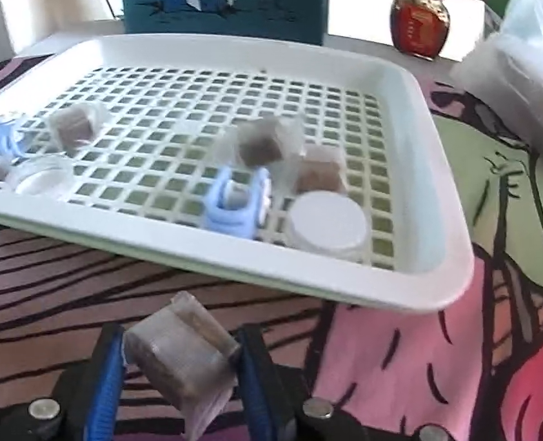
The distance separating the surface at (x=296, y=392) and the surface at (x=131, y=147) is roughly 192 mm.
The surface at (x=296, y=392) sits 88 mm from the camera.
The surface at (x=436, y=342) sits 159 mm from the camera.
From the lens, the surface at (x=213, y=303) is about 166 mm away.
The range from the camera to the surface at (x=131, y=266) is 176 mm.
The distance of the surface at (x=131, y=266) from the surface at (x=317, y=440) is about 131 mm.
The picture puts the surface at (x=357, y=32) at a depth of 553 mm.
